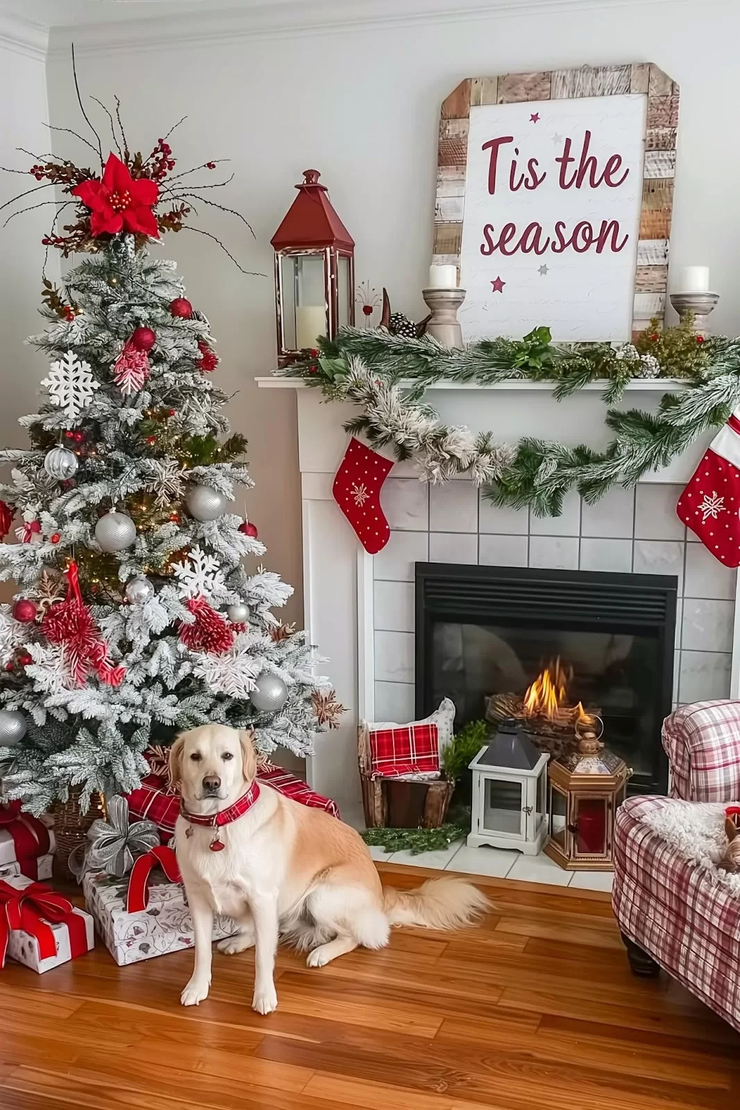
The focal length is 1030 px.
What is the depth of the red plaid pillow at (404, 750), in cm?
326.0
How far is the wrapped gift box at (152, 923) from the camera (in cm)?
253.7
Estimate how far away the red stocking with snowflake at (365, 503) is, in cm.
322.3
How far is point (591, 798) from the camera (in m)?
2.994
